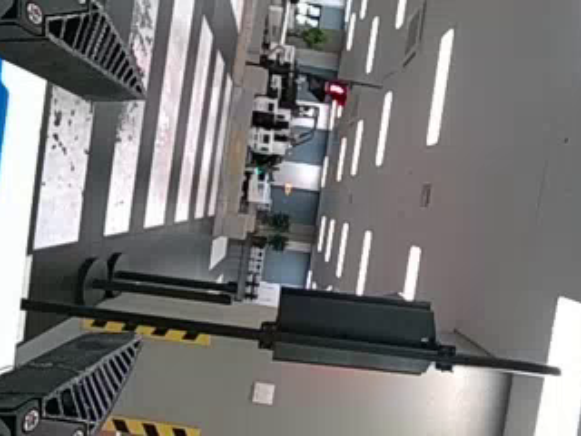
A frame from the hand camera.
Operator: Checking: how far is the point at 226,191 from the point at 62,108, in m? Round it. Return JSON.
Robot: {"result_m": 4.6}
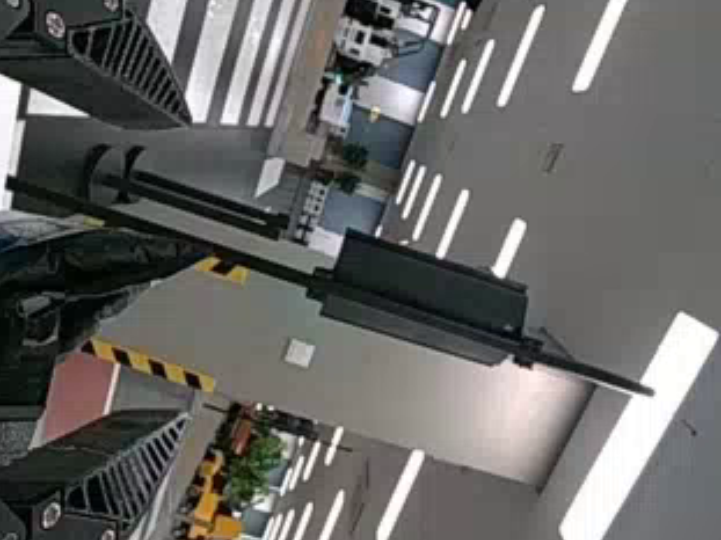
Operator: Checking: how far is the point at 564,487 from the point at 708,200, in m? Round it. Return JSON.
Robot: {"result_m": 1.5}
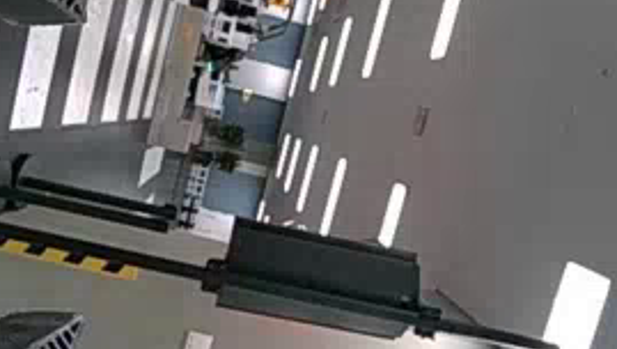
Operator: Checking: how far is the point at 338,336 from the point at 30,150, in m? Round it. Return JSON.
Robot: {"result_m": 1.9}
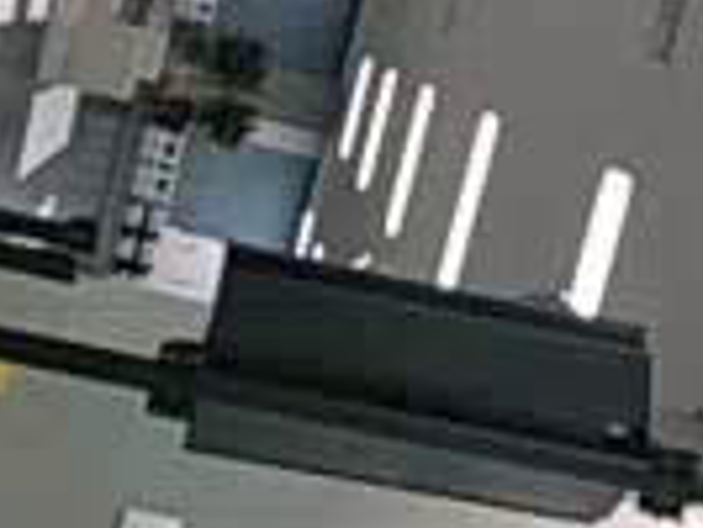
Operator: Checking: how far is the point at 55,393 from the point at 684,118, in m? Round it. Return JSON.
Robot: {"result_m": 2.4}
